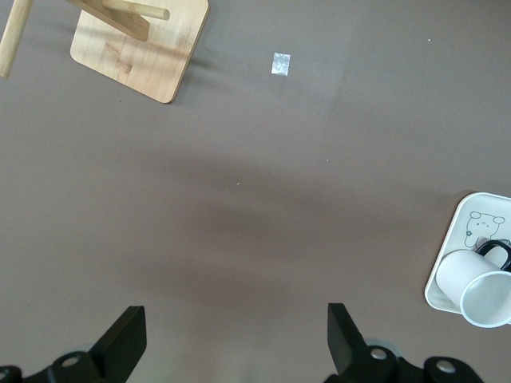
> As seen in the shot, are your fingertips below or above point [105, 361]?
Above.
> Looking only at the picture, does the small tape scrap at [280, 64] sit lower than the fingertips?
No.
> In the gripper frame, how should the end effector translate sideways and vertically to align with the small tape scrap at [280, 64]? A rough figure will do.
Right by 4 centimetres, then up by 23 centimetres.
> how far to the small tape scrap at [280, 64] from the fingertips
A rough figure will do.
Roughly 39 centimetres.
